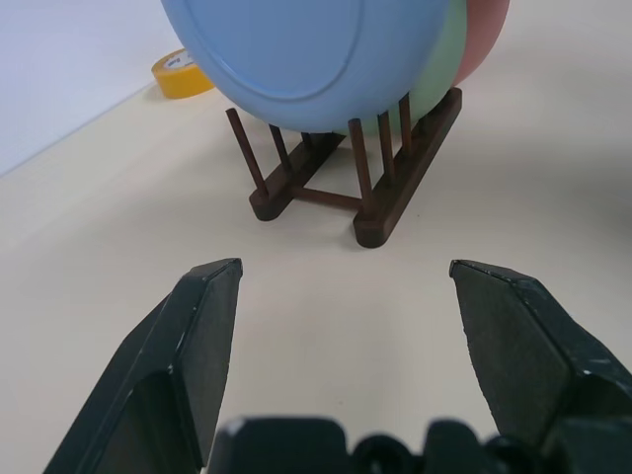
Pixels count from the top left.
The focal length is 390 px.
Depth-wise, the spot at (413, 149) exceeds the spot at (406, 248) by 51 mm.
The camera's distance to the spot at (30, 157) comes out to 521 mm.
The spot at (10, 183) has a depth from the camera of 481 mm.
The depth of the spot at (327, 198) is 308 mm.
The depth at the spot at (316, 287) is 252 mm.
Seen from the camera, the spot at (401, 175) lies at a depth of 289 mm.
